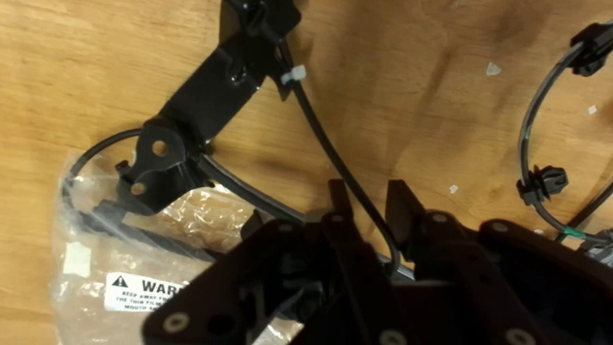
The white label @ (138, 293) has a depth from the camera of 20.2 cm.
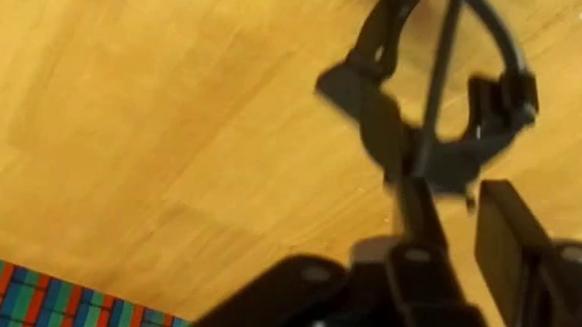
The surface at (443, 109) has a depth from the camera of 36.4 cm.
